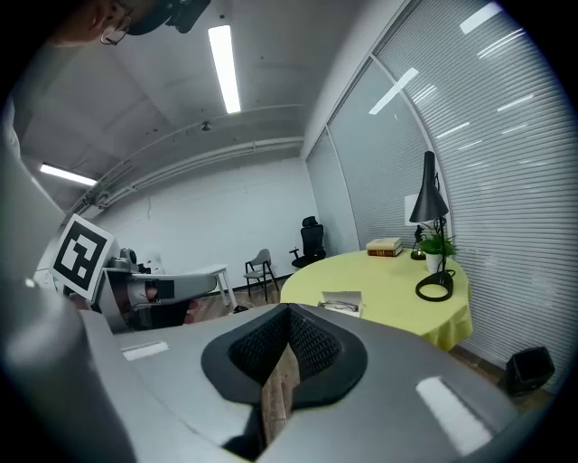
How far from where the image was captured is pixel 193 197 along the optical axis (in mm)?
2603

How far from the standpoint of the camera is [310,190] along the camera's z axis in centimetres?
287.8

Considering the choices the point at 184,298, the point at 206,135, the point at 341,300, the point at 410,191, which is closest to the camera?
the point at 184,298

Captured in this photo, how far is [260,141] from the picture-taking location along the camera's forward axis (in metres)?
2.257

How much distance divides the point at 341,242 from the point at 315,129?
1926 mm

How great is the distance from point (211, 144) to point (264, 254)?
2.611m

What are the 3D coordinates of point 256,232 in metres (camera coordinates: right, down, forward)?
(-0.687, -0.011, 2.762)

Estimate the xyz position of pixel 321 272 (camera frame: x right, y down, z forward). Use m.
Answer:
(0.214, 0.265, 0.886)

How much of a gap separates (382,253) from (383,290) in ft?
1.545

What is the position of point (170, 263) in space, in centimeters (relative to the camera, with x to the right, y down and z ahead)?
(-274.1, 69.5, 251.1)

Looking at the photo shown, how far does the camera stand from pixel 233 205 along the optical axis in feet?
8.901

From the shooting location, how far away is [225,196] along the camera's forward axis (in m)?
2.694

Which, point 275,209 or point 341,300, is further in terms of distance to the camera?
point 275,209

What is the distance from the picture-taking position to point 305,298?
0.595 metres

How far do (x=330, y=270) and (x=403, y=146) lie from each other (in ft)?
3.602

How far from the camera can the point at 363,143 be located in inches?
44.95

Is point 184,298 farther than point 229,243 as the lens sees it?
No

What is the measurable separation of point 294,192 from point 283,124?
161.2 centimetres

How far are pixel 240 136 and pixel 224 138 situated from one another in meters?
0.359

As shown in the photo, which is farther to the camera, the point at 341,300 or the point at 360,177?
the point at 360,177

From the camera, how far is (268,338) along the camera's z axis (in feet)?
0.264

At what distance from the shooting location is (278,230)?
2.812 metres

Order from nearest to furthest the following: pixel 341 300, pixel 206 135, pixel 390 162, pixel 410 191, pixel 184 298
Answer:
1. pixel 184 298
2. pixel 341 300
3. pixel 410 191
4. pixel 390 162
5. pixel 206 135
